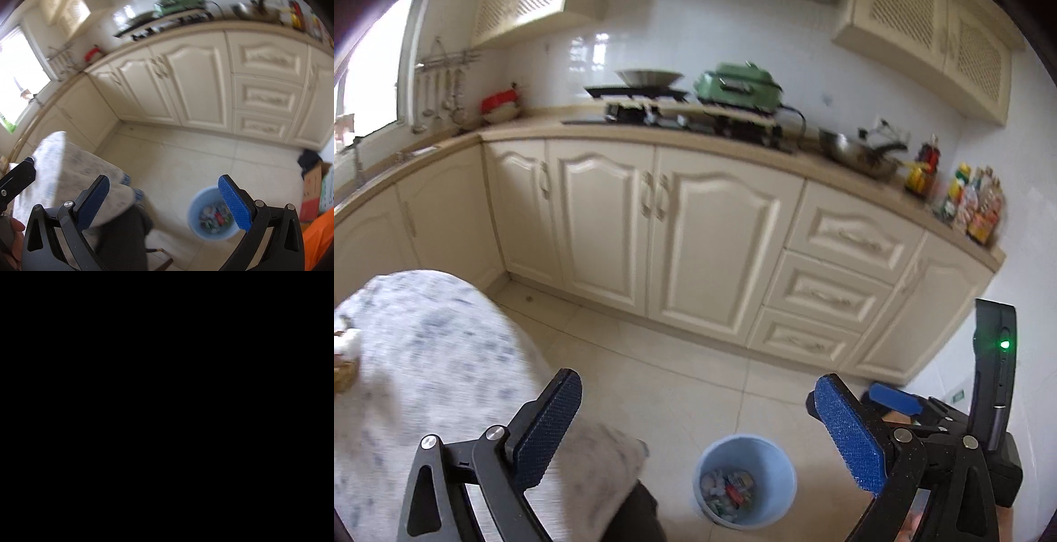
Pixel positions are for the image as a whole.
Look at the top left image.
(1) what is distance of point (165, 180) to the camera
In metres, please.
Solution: 0.880 metres
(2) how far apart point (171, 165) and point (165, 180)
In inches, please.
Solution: 4.9 inches
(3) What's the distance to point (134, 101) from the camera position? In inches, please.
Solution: 42.2 inches
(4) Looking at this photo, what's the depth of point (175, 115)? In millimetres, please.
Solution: 992 millimetres
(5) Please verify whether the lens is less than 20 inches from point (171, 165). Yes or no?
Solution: no
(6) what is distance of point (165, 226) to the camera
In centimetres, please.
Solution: 66.4 centimetres
